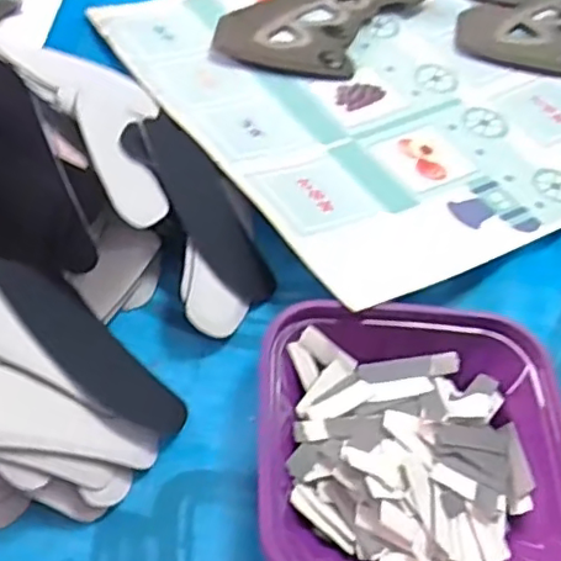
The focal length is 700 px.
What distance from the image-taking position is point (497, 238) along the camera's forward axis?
0.528 meters

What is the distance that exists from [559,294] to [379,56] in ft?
0.916

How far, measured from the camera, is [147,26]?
0.642 m

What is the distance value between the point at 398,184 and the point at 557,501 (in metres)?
0.258

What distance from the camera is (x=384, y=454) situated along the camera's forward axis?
409 millimetres

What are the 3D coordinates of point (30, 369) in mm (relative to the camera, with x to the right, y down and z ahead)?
(-139, 49, 379)

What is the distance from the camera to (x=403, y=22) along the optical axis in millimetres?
698

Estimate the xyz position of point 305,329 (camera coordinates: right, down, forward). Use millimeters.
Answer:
(15, 31, 443)

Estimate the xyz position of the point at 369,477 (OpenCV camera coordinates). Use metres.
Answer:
(0.050, 0.112, 0.394)

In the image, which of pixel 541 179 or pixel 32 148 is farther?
pixel 541 179

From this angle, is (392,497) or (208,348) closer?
(392,497)

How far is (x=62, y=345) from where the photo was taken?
15.97 inches

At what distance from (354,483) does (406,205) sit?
0.749 feet

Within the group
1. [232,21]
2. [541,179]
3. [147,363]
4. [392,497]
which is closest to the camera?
[392,497]

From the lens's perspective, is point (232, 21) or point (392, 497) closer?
point (392, 497)

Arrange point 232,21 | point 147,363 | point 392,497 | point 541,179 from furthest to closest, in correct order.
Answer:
point 232,21, point 541,179, point 147,363, point 392,497

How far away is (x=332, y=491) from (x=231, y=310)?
0.135 meters

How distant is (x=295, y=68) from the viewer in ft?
2.075

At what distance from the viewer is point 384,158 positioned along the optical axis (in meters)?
0.571

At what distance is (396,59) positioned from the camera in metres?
0.666

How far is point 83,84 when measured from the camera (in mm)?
513

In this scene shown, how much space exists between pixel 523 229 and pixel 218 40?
0.311 m

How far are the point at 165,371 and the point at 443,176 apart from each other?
27.5cm
